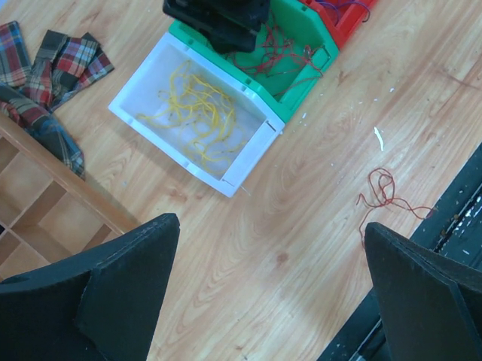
Is the white bin at <166, 56> closer to the image's left edge than to its right edge?
A: yes
B: no
Answer: A
Which side of the frame, right or left, holds the wooden compartment box at <37, 203>?
A: left
B: right
Answer: A
